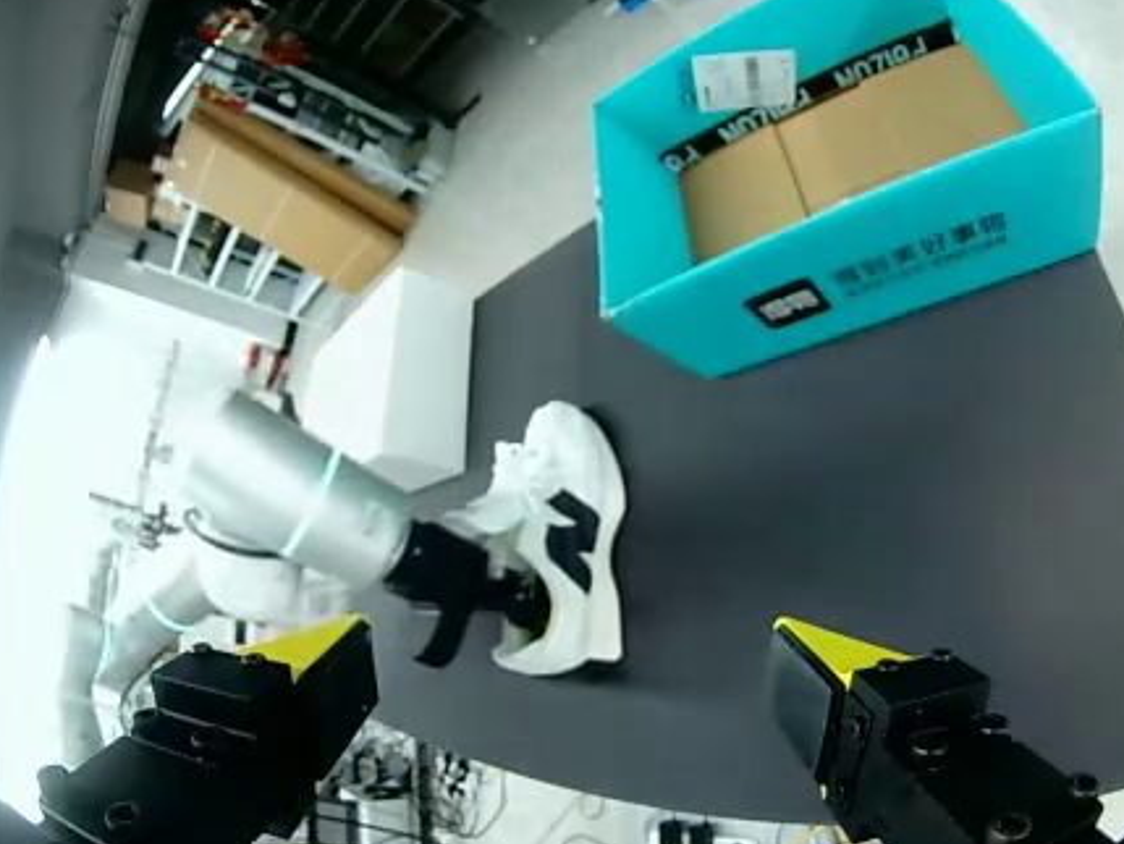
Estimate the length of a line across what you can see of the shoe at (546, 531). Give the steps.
Real size ≈ 22.7 cm
Edges: (520, 445), (587, 660)
Apparent size = √((587 − 520)² + (660 − 445)²) = 225 px
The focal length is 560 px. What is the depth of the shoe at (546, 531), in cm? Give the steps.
Distance = focal length × real size ÷ apparent size = 560 × 22.7 ÷ 225 = 56.5 cm
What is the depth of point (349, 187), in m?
3.145
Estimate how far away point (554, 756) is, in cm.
54.1
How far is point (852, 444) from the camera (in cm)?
41.1
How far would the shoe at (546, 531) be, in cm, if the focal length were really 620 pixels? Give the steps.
Distance = focal length × real size ÷ apparent size = 620 × 22.7 ÷ 225 = 62.6 cm
